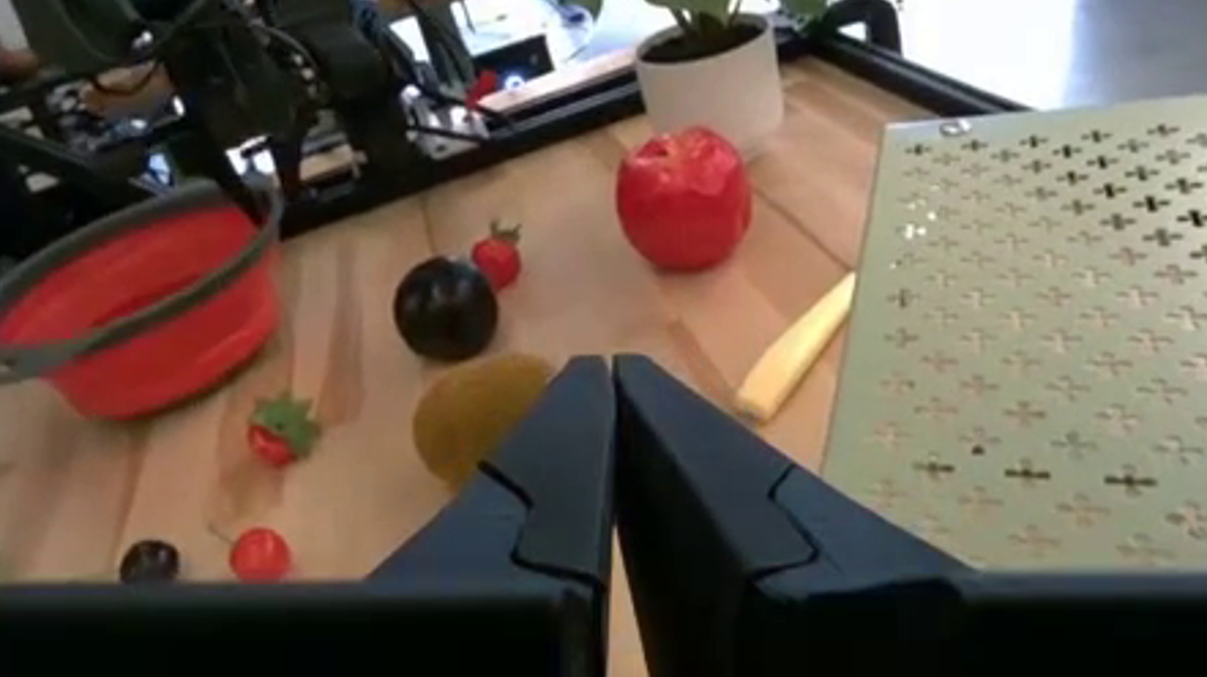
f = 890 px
Would moving the kiwi rightward in the camera view bring it horizontally closer to the strawberry at pixel <282, 429>? Answer in JSON.
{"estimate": "no"}
Sweeping sideways from the photo's centre, which direction gets you to the strawberry at pixel <282, 429> before you hit the edge, right or left? Answer in JSON.
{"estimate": "left"}
